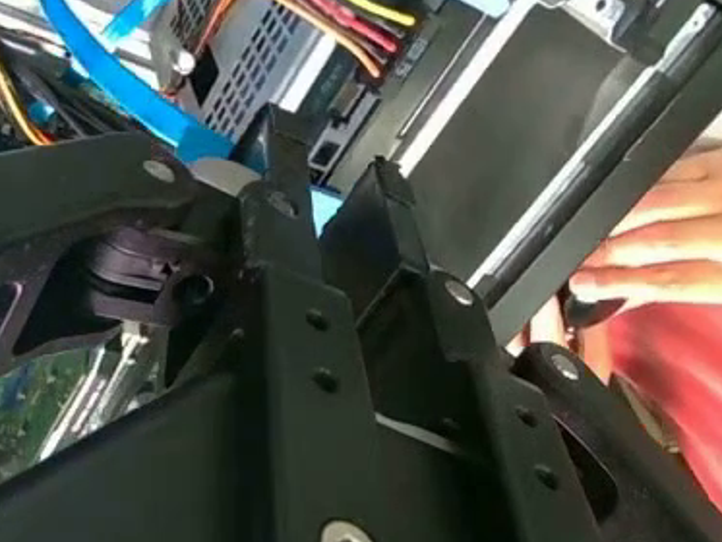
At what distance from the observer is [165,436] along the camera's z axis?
7.4cm

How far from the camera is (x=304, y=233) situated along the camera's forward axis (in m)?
0.114

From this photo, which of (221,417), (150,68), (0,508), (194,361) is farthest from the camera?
(150,68)

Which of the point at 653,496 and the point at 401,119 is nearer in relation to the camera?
the point at 653,496

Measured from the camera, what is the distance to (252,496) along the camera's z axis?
0.227 ft

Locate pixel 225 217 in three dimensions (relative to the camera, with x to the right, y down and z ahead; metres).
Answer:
(-0.021, -0.008, 0.117)

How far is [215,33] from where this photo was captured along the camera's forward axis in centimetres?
25.9

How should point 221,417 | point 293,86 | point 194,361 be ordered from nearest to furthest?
point 221,417, point 194,361, point 293,86

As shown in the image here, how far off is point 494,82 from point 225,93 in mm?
101

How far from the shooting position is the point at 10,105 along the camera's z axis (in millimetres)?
257

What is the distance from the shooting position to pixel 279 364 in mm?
80

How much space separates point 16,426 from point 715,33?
37.6cm

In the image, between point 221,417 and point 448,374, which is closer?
point 221,417

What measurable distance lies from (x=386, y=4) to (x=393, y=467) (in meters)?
0.137

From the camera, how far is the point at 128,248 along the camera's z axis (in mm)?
107

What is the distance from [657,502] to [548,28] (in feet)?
0.656

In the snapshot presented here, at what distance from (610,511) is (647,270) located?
37.4cm

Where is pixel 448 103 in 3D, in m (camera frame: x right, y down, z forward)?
(0.023, -0.046, 0.212)

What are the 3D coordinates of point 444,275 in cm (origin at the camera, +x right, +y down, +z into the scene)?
(1.3, 0.1, 12.8)

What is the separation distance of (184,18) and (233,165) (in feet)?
0.544

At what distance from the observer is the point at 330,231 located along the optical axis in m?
0.153

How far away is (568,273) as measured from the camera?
24.7 cm
